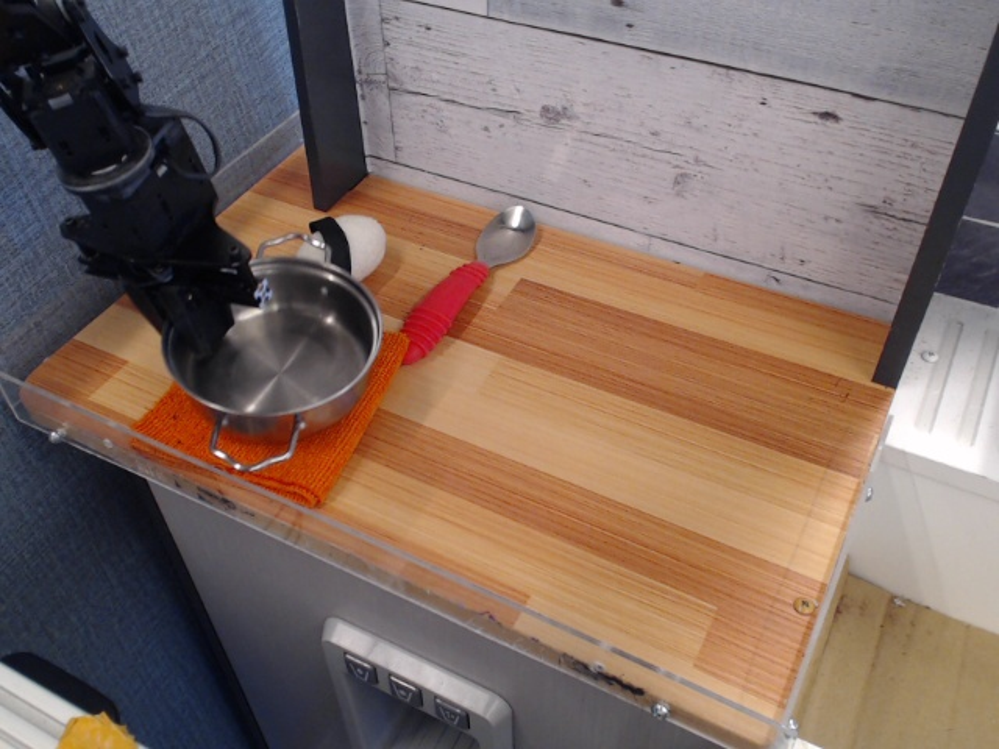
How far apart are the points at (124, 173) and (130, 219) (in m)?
0.024
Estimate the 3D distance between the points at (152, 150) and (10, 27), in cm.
8.5
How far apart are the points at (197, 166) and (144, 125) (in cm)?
2.9
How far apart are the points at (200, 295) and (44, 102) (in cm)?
10.6
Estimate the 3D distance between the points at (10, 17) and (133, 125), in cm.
10.0
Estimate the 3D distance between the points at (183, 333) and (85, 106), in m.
0.131
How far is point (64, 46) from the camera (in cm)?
34.0
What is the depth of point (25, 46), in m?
0.328
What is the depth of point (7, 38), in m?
0.316
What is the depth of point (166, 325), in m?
0.450
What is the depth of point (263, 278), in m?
0.421
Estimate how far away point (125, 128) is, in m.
0.381
